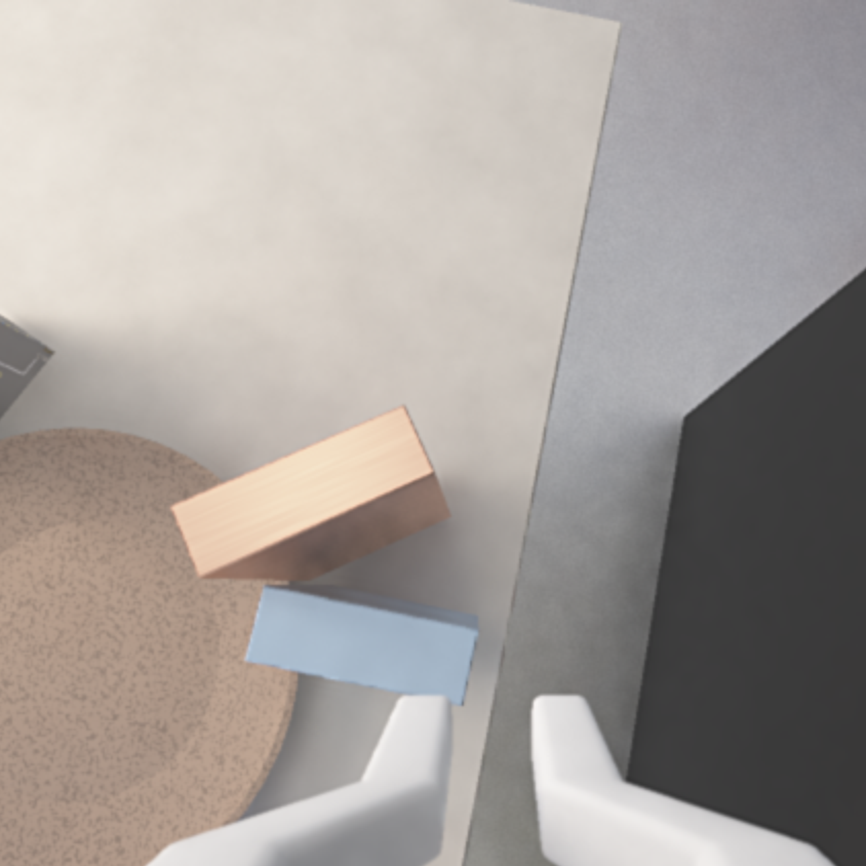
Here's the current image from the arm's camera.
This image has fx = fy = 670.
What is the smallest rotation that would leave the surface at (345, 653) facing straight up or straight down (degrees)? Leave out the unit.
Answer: 0
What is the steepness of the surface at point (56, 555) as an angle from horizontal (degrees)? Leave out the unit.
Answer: 0
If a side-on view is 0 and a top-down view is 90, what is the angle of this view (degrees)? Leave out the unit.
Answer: 77
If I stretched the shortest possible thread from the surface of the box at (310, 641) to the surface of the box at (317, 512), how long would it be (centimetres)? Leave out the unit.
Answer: 0.8
